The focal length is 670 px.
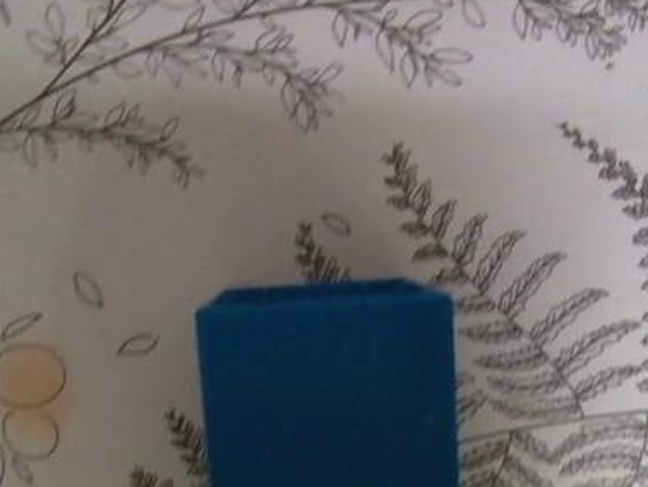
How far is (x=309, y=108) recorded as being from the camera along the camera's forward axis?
11.2 cm

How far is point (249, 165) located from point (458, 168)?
0.114 ft

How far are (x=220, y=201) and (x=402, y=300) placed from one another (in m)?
0.042

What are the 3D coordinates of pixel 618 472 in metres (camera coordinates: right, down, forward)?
(0.052, 0.040, 0.115)

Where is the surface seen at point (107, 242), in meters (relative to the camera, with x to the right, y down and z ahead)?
(-0.036, 0.000, 0.111)

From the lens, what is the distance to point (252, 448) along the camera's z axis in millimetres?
82

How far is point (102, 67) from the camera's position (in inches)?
4.35

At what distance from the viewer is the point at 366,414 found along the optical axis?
0.272 feet

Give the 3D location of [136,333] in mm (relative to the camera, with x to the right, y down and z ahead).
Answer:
(-32, 15, 111)

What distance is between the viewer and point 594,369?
4.53 inches

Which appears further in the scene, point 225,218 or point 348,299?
point 225,218

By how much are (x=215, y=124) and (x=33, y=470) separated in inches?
2.62

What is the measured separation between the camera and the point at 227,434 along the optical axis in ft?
0.269

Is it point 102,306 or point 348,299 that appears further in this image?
point 102,306

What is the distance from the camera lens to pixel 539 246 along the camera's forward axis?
0.114 metres

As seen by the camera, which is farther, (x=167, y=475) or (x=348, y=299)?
(x=167, y=475)

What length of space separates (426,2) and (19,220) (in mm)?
76

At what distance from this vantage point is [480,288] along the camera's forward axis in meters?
0.114

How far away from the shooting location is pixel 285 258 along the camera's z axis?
11.2 cm

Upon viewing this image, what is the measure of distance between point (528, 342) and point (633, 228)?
0.085 feet
